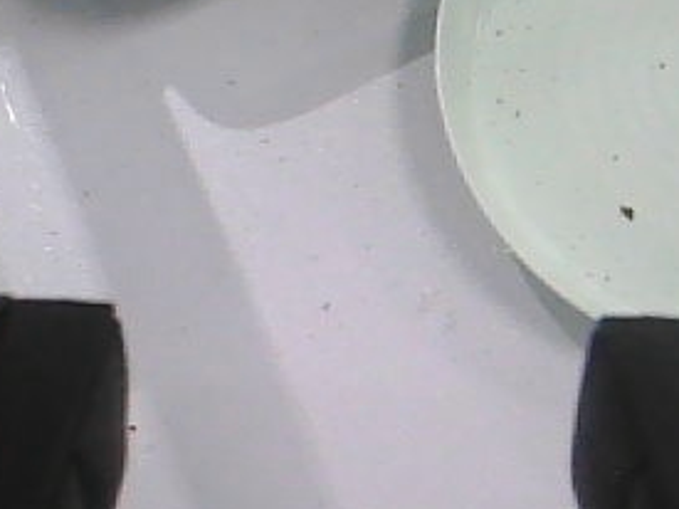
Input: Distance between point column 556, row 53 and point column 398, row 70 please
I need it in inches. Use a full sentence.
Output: distance from point column 556, row 53 to point column 398, row 70 is roughly 1.9 in
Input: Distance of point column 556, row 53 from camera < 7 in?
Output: No
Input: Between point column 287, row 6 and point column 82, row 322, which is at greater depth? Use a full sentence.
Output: Between point column 287, row 6 and point column 82, row 322, the greater distance from the camera belongs to point column 287, row 6.
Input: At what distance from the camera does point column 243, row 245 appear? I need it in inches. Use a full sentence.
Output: The camera is separated from point column 243, row 245 by 14.1 in.
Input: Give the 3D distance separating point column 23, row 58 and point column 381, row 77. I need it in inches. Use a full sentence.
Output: The estimated distance from point column 381, row 77 to point column 23, row 58 is 4.6 in.
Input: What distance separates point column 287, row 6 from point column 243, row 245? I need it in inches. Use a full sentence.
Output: Taking depth into account, point column 287, row 6 and point column 243, row 245 are 3.1 in apart.
